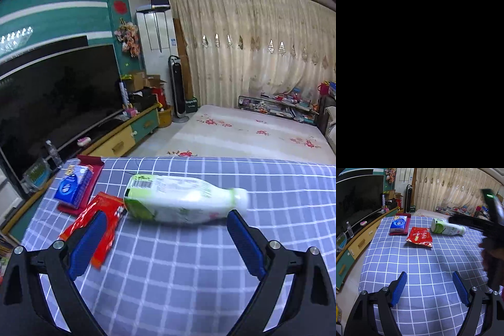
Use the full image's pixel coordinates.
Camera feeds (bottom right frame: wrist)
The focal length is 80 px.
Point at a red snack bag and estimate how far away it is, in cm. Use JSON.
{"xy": [420, 237], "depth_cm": 25.6}
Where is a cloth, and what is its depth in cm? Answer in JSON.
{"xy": [423, 265], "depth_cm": 19.6}
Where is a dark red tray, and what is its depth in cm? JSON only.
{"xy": [406, 228], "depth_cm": 28.4}
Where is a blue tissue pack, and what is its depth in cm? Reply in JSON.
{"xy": [398, 224], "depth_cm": 25.3}
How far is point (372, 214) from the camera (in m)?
1.142
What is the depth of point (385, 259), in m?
0.184
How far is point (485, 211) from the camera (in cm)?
165.5
